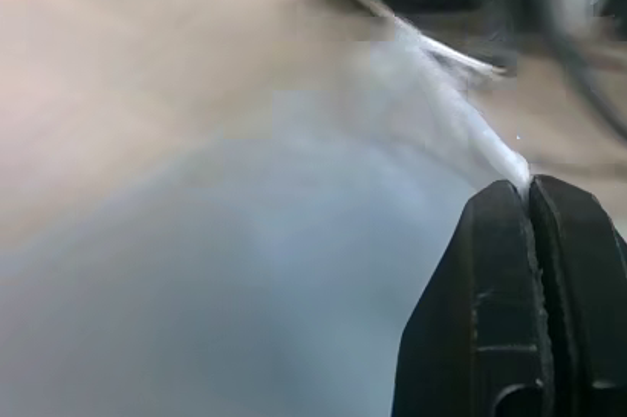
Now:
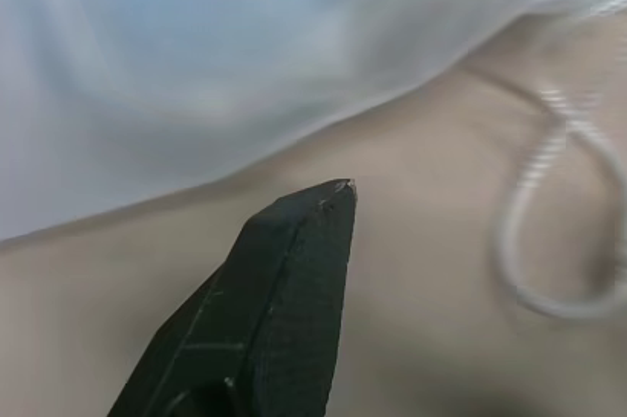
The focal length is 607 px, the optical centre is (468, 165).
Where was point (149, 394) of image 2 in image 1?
on the gripper
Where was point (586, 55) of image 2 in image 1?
hidden
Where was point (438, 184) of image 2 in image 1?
hidden
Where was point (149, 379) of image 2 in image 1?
on the gripper
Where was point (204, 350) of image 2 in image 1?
on the gripper
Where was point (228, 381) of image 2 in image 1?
on the gripper
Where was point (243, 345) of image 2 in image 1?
on the gripper
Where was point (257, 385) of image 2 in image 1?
on the gripper
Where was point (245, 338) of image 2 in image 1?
on the gripper
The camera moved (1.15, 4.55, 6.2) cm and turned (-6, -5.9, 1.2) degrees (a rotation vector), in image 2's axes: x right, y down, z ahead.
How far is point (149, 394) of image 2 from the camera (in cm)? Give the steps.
Match in image 1: it moves with the camera, so can't triangulate
Depth ≈ 5.7 cm
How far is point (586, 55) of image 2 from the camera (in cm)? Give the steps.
Match in image 1: hidden, so can't triangulate
Depth ≈ 14.9 cm
